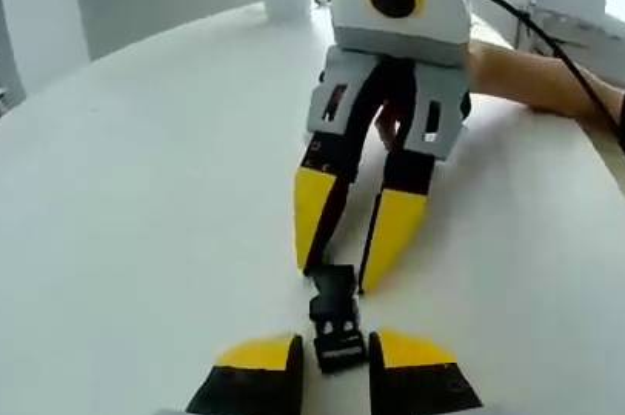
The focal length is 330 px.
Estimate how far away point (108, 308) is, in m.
0.137
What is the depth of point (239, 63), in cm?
47.3
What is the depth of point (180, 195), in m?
0.211
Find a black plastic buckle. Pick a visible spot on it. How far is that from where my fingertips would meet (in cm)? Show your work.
Where the fingertips would meet: pixel (318, 311), depth ≈ 12.4 cm
Black plastic buckle: pixel (342, 349), depth ≈ 11.6 cm
Ahead = object depth - fingertip depth = 11.6 - 12.4 = -0.8 cm
Right of the fingertips ≈ 0.9 cm
Down from the fingertips ≈ 1.3 cm
Distance = sqrt(ahead^2 + right^2 + down^2) = sqrt((-0.8)^2 + 0.9^2 + 1.3^2) = 1.8 cm
